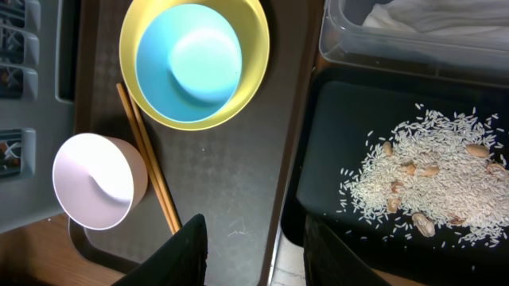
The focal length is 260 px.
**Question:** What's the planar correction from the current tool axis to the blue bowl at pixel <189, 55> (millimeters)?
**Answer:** left by 77 millimeters and up by 38 millimeters

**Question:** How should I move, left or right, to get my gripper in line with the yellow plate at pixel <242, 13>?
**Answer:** left

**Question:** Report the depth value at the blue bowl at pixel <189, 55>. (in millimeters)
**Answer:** approximately 309 millimeters

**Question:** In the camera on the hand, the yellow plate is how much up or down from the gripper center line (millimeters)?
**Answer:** up by 83 millimeters

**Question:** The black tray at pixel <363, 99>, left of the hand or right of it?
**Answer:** right

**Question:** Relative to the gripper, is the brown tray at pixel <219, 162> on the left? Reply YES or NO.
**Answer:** YES

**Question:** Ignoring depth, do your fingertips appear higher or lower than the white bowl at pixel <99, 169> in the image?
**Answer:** lower

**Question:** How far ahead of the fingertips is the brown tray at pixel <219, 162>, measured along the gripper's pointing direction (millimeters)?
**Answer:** approximately 207 millimeters

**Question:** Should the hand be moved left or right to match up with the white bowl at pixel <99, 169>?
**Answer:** left

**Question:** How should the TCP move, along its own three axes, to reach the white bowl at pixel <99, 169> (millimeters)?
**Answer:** left by 215 millimeters, down by 113 millimeters and forward by 237 millimeters

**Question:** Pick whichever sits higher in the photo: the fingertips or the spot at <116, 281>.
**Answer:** the fingertips

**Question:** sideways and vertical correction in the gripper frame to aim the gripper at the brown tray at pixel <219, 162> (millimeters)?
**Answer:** left by 41 millimeters and down by 84 millimeters

